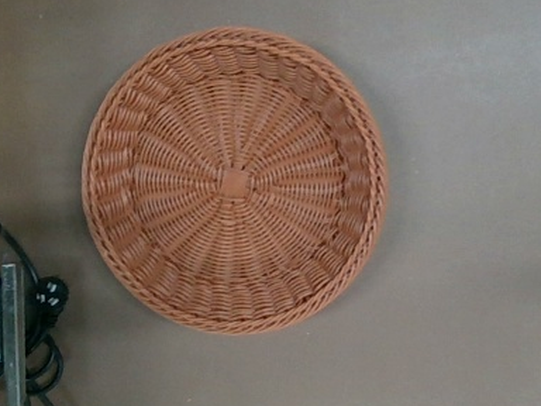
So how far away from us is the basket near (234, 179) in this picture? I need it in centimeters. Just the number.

55.8

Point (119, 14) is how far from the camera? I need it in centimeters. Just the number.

55.1

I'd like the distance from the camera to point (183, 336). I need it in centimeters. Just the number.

60.3

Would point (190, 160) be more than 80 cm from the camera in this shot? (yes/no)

No

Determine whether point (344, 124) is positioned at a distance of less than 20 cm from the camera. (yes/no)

No

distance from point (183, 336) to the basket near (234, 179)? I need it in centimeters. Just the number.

18.8

